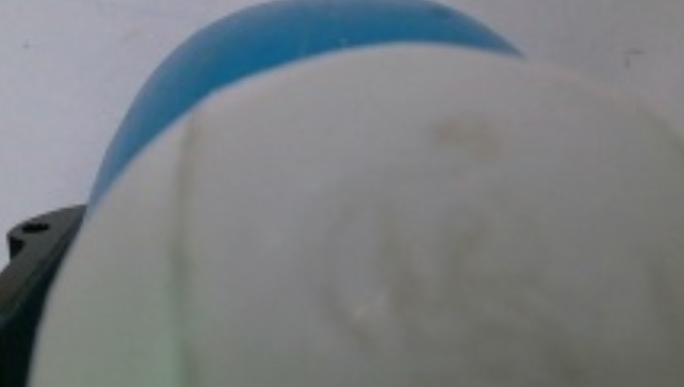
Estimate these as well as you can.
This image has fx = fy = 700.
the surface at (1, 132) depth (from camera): 9.2 in.
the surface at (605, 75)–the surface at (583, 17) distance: 0.9 in.
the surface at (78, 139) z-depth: 9.2 in.
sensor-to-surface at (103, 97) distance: 9.4 in.
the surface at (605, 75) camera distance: 9.8 in.
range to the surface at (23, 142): 9.1 in.
